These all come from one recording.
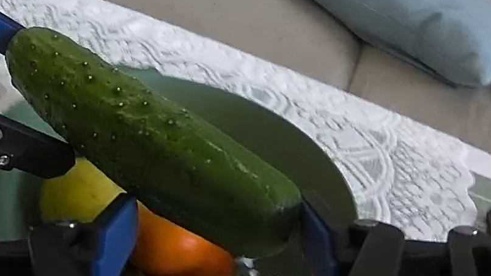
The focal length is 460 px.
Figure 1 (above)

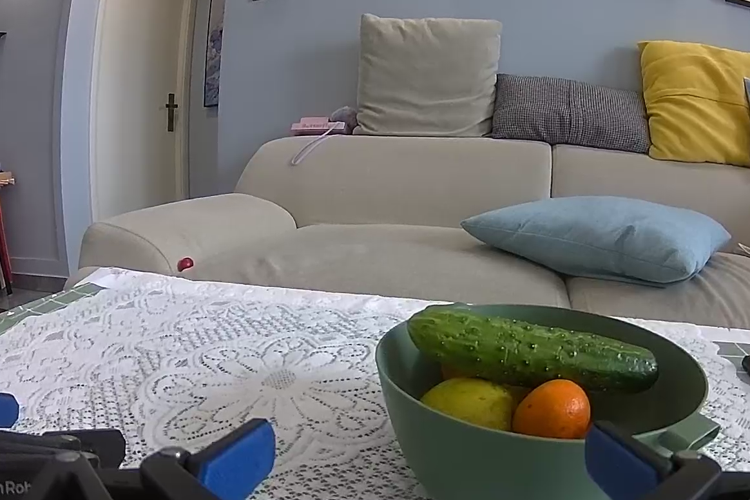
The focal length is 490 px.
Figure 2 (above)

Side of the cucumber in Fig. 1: left.
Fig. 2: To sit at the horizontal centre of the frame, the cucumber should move left.
